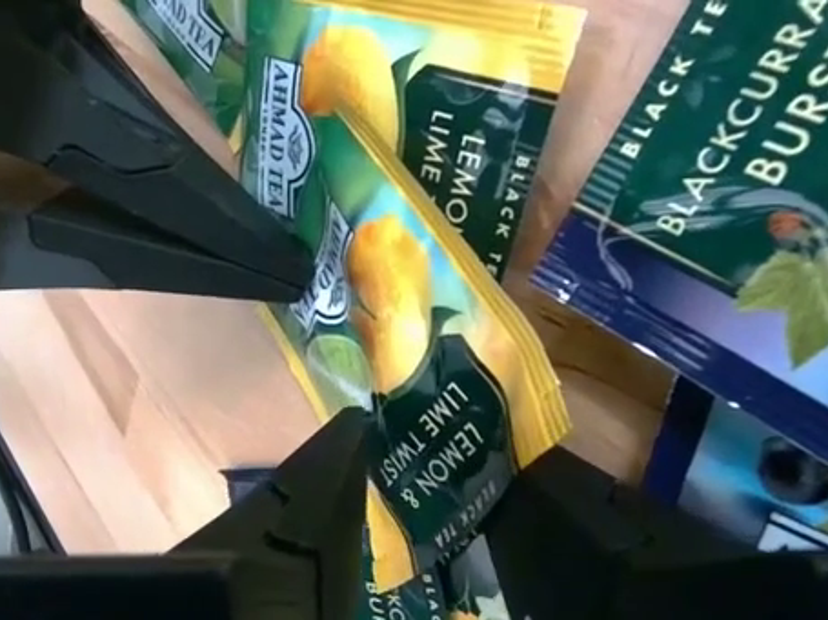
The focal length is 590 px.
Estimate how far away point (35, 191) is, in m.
0.11
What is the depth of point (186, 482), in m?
0.19
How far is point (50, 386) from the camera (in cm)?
26.5
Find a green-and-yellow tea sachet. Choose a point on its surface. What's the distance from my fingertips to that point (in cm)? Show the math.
Where the fingertips would meet: at (431, 427), depth ≈ 10.9 cm
Green-and-yellow tea sachet: at (408, 333), depth ≈ 10.4 cm
Ahead = object depth - fingertip depth = 10.4 - 10.9 = -0.5 cm
Right of the fingertips ≈ -0.5 cm
Down from the fingertips ≈ -1.7 cm
Total distance = sqrt(ahead^2 + right^2 + down^2) = sqrt((-0.5)^2 + (-0.5)^2 + (-1.7)^2) = 1.8 cm
